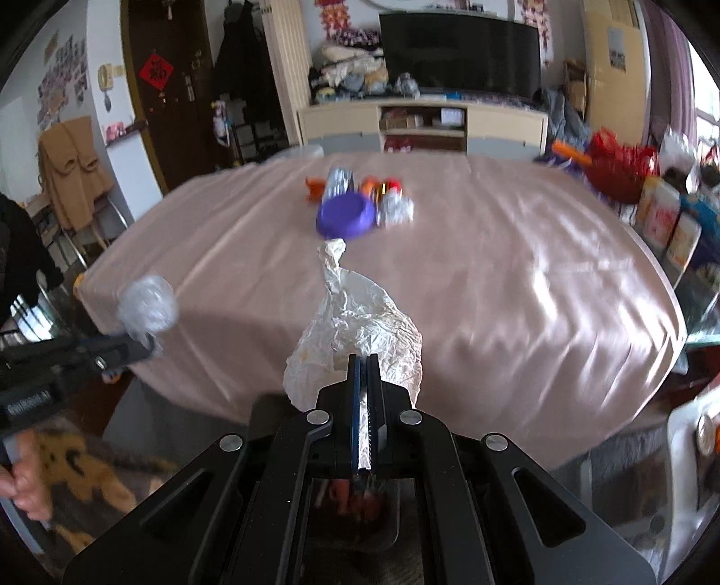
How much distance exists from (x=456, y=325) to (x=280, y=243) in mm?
229

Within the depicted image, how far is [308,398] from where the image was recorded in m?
0.134

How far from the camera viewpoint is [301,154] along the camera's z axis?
1.315m

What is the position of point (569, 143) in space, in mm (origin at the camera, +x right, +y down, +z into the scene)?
(1232, -895, 1089)

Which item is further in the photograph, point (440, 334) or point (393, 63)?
point (393, 63)

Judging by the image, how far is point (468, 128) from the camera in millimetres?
1250

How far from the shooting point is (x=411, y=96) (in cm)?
133.8

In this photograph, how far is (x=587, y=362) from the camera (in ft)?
0.585

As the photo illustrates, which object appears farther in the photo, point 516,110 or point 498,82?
point 498,82

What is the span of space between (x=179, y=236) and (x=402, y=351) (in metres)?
0.451

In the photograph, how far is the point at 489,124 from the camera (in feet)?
3.916

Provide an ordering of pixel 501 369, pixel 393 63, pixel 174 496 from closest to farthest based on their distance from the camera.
pixel 174 496 < pixel 501 369 < pixel 393 63

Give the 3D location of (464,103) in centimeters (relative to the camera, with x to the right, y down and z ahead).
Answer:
(57.2, -105.0, 116.2)

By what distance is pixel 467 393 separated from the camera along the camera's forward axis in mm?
229

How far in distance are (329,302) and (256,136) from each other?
2309 mm

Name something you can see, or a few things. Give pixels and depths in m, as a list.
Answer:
- purple bowl [345,215]: 0.310 m

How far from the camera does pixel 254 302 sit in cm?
25.6

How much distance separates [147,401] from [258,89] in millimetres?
2118
